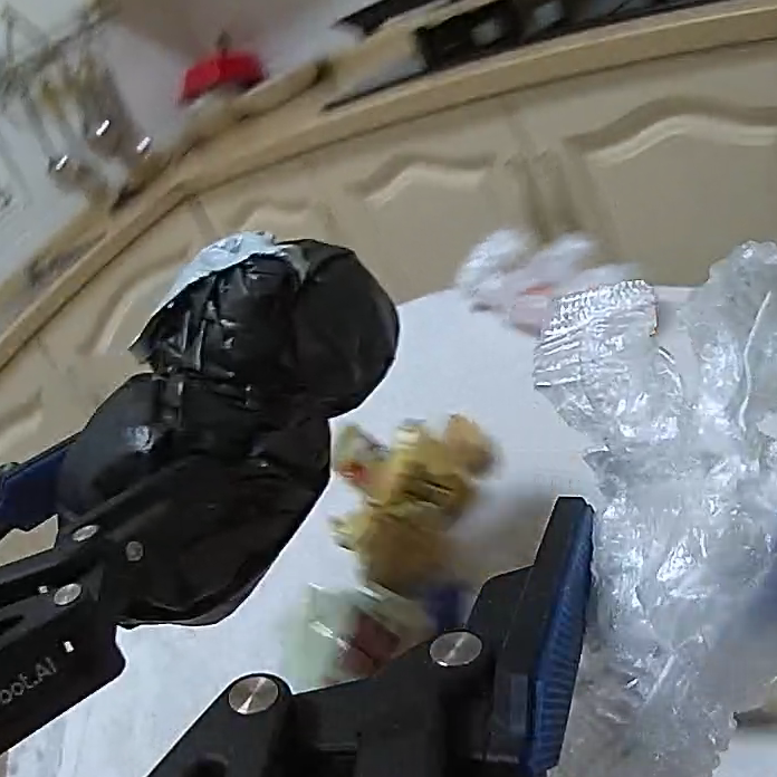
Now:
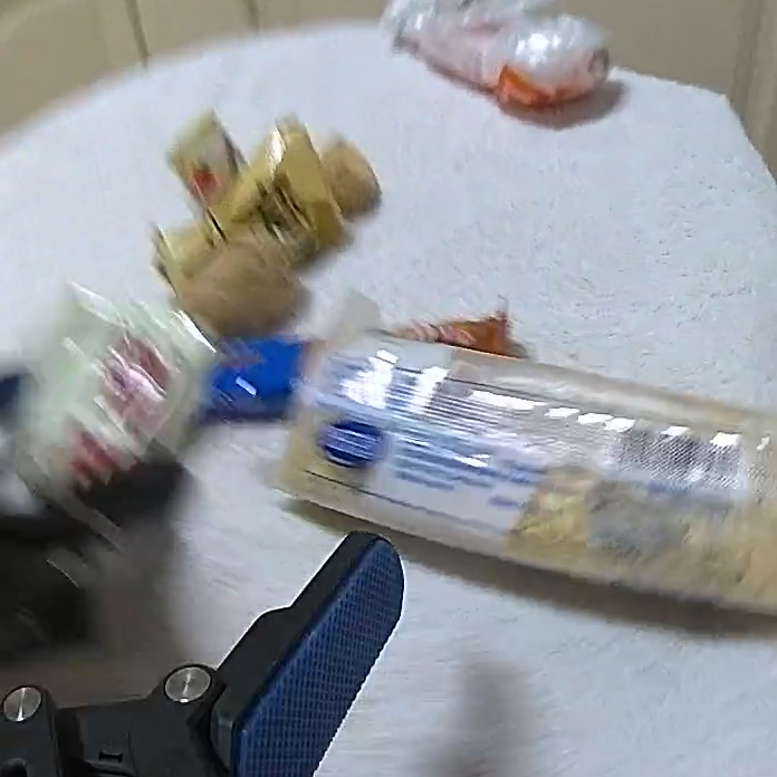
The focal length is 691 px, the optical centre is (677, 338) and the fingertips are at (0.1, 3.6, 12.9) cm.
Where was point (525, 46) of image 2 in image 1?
[576, 304]
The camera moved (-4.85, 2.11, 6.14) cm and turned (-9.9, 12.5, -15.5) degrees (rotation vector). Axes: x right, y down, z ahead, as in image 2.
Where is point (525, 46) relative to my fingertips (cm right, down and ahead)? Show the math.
Same point in image 1: (576, 304)
Lens distortion: too large to triangulate
Depth by eye ≈ 27.0 cm
Right of the camera ≈ -6.5 cm
Down from the camera ≈ -12.4 cm
Offset = (right, down, depth) - fingertips = (-6.5, -12.4, 27.0) - (0.1, 3.6, 12.9) = (-6.6, -16.0, 14.1) cm
Would closing now pinch that exact spot? no
